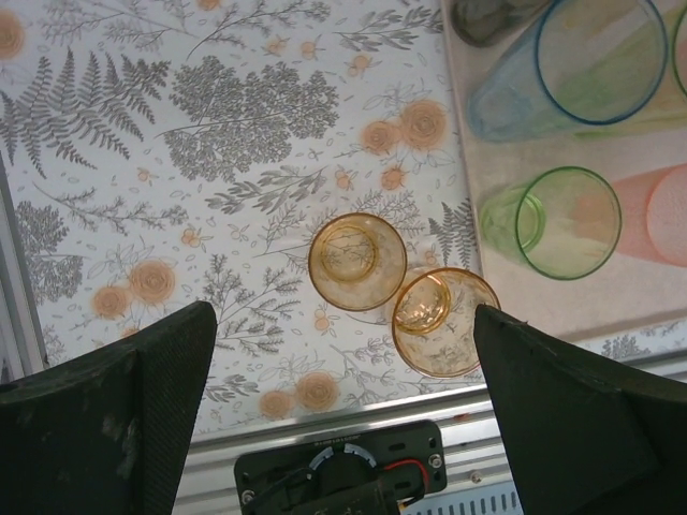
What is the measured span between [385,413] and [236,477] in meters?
0.154

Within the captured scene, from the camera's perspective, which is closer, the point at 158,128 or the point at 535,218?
the point at 158,128

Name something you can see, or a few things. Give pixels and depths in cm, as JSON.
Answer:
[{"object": "aluminium rail", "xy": [351, 415], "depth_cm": 40.3}]

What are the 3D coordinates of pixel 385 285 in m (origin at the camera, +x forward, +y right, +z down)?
(0.336, 0.037, 0.022)

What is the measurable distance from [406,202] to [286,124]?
0.129 metres

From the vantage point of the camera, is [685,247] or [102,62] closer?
[685,247]

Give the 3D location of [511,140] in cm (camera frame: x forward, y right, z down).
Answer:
(34.5, 14.2, -9.8)

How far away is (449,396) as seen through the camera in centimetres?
41.0

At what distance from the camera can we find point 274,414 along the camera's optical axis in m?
0.397

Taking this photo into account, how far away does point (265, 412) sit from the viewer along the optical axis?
0.396 meters

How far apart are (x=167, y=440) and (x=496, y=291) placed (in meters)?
0.349

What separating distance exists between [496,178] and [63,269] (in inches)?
15.72

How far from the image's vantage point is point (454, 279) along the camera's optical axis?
0.379 meters

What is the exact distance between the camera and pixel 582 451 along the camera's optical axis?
8.0cm

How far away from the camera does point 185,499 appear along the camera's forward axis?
39.7 centimetres

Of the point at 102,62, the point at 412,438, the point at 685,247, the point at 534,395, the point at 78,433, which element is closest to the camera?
the point at 78,433

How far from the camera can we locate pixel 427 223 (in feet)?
1.284

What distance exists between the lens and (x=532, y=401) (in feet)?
0.331
